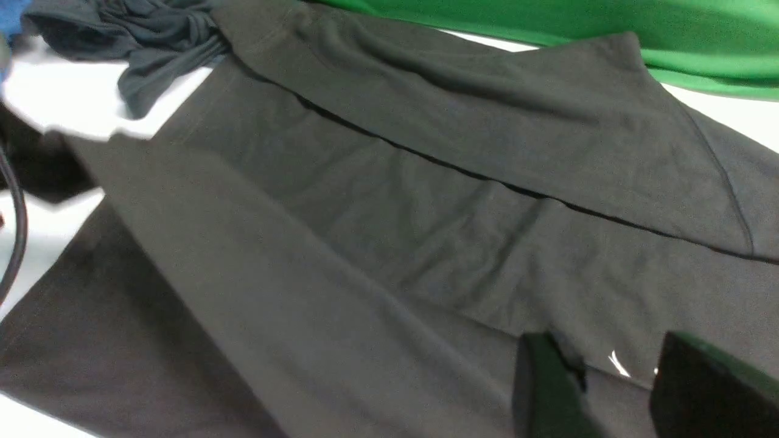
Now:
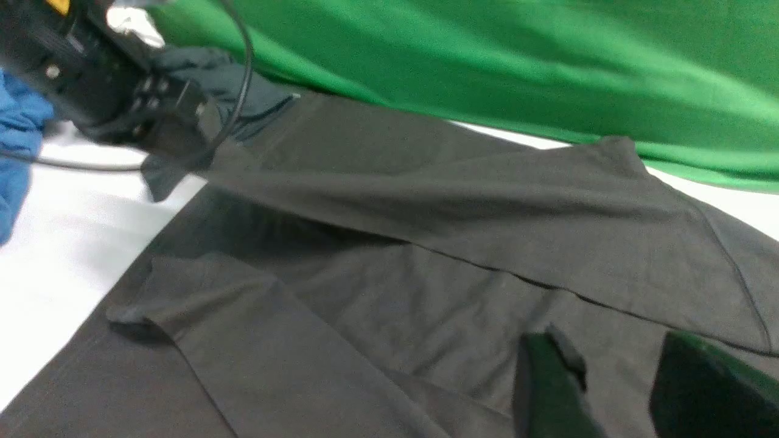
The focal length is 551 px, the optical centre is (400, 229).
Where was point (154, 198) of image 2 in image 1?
[134, 114]
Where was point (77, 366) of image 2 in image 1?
[66, 282]
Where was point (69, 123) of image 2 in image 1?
[39, 37]
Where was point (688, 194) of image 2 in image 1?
[681, 101]
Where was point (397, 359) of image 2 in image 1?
[386, 270]
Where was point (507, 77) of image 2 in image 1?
out of view
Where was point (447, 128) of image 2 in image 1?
[434, 36]
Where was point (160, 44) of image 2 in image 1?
out of view
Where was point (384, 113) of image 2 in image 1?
[369, 21]
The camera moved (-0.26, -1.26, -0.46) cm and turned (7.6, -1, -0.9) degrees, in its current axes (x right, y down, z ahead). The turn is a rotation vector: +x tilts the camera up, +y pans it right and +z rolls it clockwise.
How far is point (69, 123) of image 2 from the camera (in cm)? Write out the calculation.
Match in image 1: (39, 37)
Lens distortion: small
Corrected for the turn = (39, 37) rotated by (-7.6, 1, 0.9) degrees = (68, 112)
Shift in y = 112 - 123 = -11 px
Pixels from centre = 112 - 229 = -117 px
Depth = (focal length * move down - pixels from centre * move ahead) / shift = (551 * (-1.26) - (-117) * (-0.46)) / (-11) = (-694.26 - 53.82) / (-11) = -748.08 / (-11) = 68.0 cm
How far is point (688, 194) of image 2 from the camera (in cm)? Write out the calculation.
Match in image 1: (681, 101)
Lens distortion: small
Corrected for the turn = (681, 101) rotated by (-7.6, 1, 0.9) degrees = (689, 180)
Shift in y = 180 - 194 = -14 px
Pixels from centre = 180 - 229 = -49 px
Depth = (focal length * move down - pixels from centre * move ahead) / shift = (551 * (-1.26) - (-49) * (-0.46)) / (-14) = (-694.26 - 22.54) / (-14) = -716.8 / (-14) = 51.2 cm
